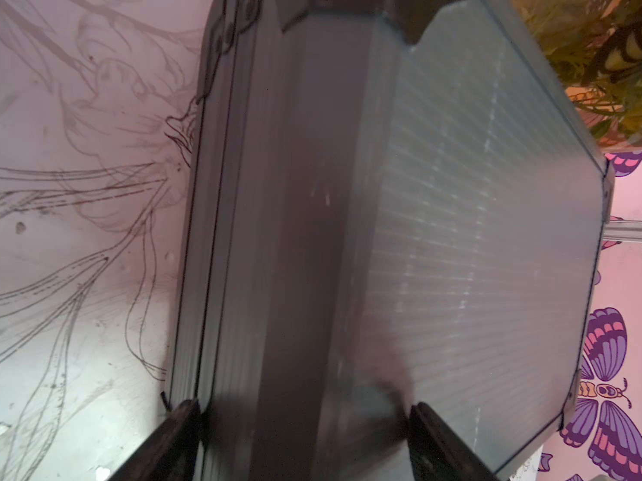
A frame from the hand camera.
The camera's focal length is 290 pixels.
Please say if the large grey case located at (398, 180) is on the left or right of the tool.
Right.

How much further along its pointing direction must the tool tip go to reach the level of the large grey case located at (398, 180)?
13 millimeters.

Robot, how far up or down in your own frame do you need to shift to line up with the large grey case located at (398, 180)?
Up: 70 millimeters.

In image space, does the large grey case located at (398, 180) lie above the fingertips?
Yes.

